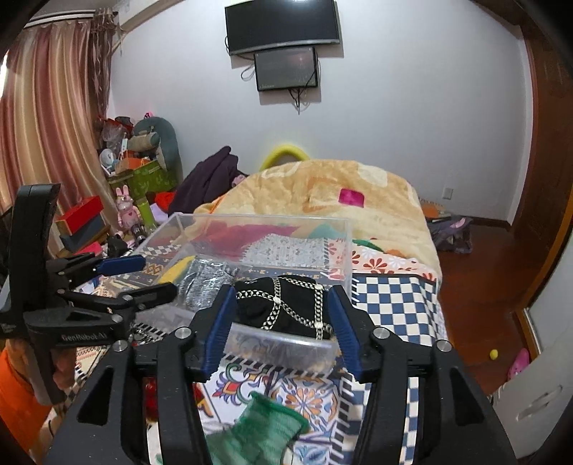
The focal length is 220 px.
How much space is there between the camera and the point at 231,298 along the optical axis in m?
0.106

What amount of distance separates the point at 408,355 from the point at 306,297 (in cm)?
15.4

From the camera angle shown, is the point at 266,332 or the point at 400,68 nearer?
the point at 266,332

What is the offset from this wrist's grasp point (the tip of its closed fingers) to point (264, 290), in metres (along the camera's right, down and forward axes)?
(-0.015, 0.011, 0.063)

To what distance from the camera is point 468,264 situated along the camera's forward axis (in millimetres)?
1041

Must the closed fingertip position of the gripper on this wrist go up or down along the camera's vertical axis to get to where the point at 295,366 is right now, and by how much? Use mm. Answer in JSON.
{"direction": "down", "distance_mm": 79}

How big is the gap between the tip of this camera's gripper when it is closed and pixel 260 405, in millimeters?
93

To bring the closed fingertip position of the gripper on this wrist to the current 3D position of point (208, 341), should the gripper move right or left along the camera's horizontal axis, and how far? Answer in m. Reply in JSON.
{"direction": "left", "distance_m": 0.028}

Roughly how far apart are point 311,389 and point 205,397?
10.0cm

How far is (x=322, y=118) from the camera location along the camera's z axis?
1301 mm

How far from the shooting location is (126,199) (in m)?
0.929

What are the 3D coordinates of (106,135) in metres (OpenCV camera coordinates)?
(-1.568, -0.919, 1.379)

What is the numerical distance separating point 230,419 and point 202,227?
0.834 feet

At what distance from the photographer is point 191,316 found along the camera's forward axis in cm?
15.9

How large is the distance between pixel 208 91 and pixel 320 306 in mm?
1685

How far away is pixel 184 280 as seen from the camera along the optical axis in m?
0.245

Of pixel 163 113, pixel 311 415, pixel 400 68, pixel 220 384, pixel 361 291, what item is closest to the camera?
pixel 311 415

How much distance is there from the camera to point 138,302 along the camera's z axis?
136 mm

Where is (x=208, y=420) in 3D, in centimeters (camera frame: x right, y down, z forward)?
(-6.4, 16.5, 14.0)

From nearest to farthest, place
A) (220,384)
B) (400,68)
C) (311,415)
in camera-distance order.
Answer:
(311,415)
(220,384)
(400,68)

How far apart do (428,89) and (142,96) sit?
2.244 meters

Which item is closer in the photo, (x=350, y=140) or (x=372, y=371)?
(x=372, y=371)

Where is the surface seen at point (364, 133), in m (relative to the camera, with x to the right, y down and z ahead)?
(0.565, -0.695, 1.296)

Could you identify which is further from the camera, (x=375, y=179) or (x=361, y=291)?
(x=375, y=179)

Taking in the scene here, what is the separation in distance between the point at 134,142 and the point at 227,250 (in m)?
1.791

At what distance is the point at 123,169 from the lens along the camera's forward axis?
1263 mm

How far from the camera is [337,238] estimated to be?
262 mm
